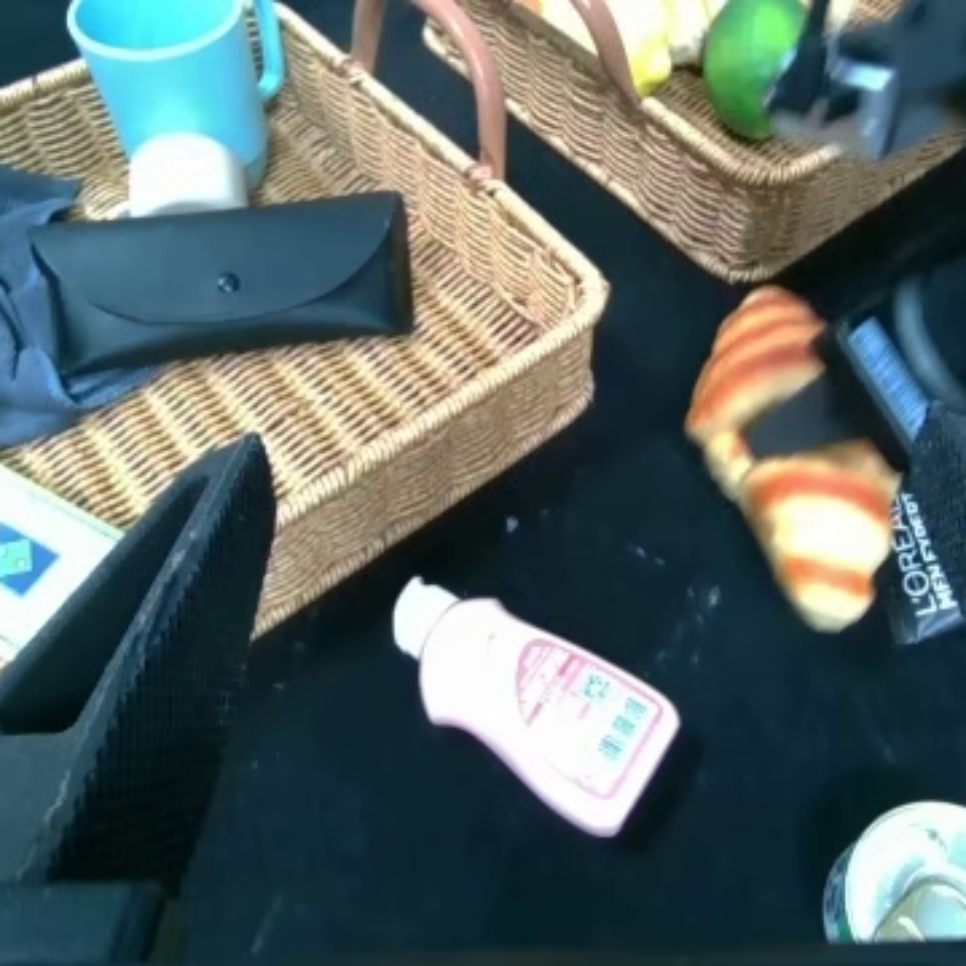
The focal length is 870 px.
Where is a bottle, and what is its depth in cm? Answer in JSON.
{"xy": [578, 725], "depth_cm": 30.1}
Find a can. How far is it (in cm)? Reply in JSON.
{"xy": [935, 881], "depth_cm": 27.1}
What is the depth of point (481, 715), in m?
0.31
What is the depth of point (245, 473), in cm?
11.5
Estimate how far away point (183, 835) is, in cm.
9.3
